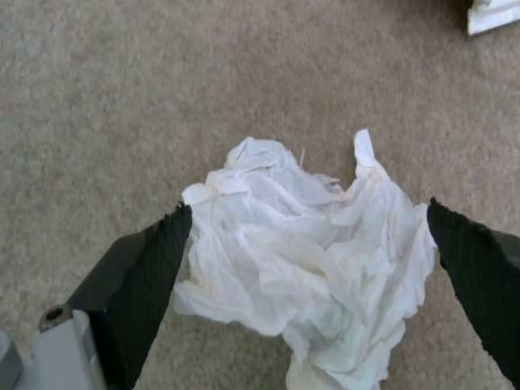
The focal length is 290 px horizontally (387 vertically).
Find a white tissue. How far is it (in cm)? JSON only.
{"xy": [304, 259], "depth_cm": 12.0}
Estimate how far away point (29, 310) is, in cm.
14.2
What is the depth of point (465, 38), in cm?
16.8
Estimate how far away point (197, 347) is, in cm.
13.4
